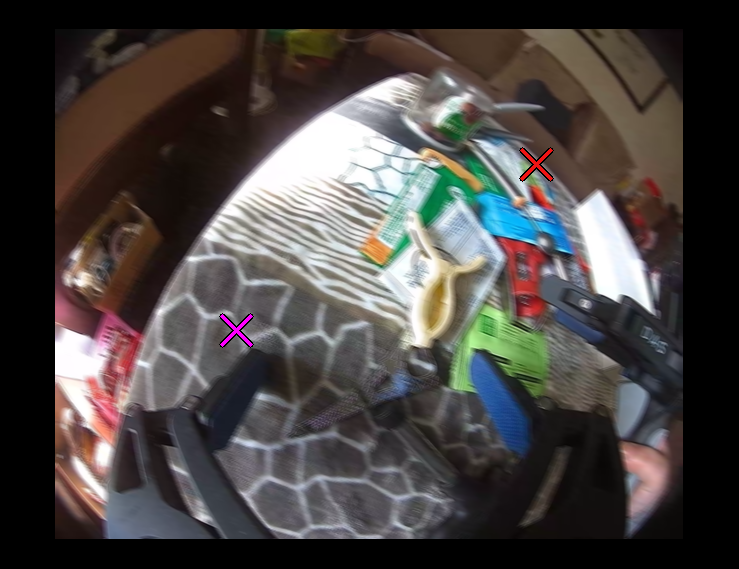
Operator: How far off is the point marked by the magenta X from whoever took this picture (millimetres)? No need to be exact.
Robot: 111
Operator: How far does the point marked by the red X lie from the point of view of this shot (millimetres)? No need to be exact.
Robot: 419
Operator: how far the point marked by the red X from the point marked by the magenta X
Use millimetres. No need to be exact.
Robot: 635
